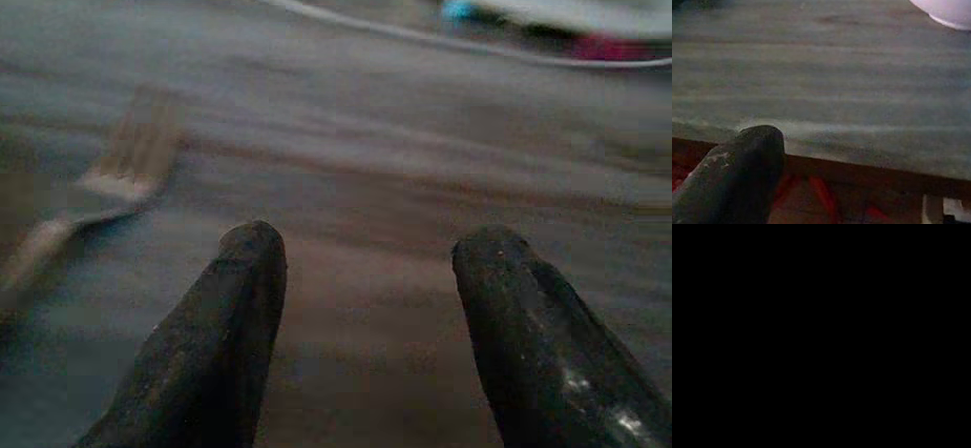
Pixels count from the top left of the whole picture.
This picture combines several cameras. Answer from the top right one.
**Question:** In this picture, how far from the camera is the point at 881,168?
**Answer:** Approximately 15.2 cm

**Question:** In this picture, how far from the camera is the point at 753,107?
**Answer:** Approximately 18.3 cm

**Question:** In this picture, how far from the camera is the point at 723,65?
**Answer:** Approximately 21.5 cm

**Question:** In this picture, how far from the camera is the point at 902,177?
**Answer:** Approximately 15.0 cm

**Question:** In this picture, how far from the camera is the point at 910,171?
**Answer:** Approximately 14.6 cm

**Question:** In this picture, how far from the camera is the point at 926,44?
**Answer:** Approximately 20.7 cm

